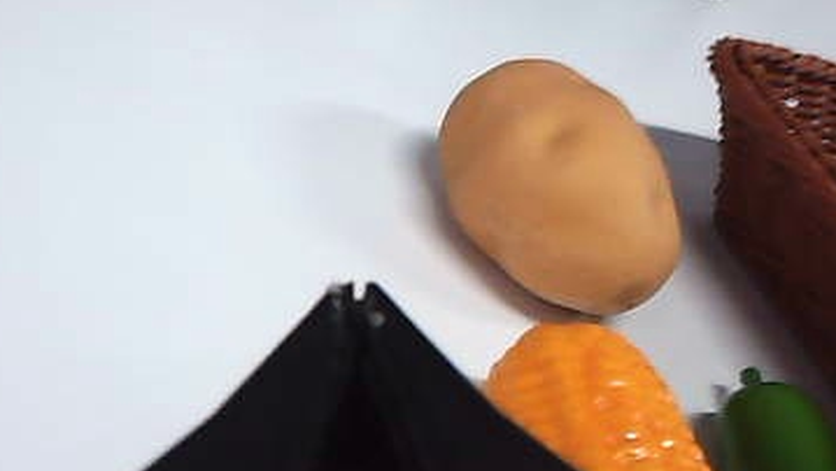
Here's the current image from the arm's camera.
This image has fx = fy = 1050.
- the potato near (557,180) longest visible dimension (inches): 3.4
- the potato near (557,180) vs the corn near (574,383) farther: potato
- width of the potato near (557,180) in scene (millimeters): 60
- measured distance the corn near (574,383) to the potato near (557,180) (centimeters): 7.7
